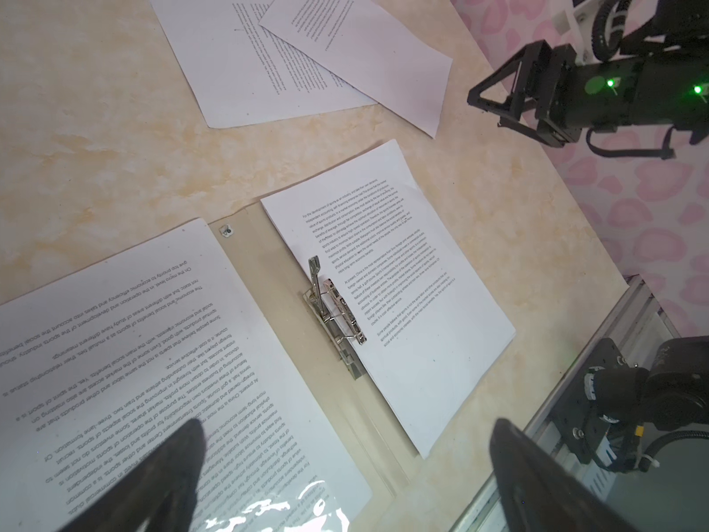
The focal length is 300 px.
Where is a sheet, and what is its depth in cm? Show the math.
Position in the image: (357, 217)
Edge pixels: (327, 171), (469, 394)
Apparent span = √((469 − 327)² + (394 − 171)²) = 264 px
Actual span ≈ 30.6 cm
Depth = focal length × actual span ÷ apparent span = 300 × 30.6 ÷ 264 = 34.8 cm
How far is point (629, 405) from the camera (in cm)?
37.1
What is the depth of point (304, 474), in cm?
26.3
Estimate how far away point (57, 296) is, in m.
0.235
